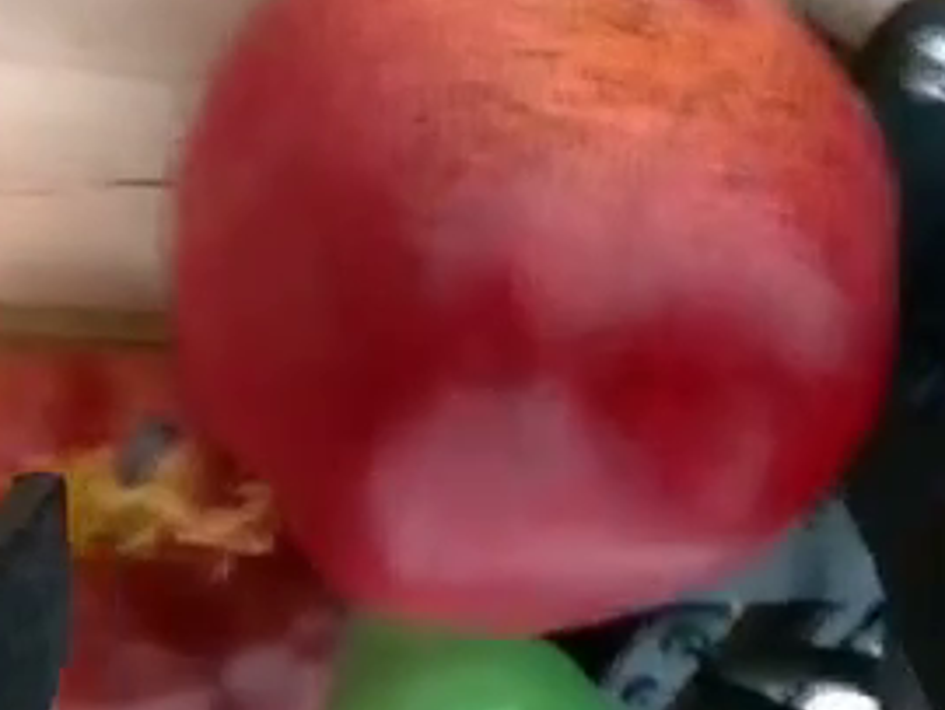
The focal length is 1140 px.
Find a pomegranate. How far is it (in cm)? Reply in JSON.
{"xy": [540, 264], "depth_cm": 9.9}
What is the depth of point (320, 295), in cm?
10.4
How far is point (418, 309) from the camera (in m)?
0.099
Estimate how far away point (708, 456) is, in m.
0.104
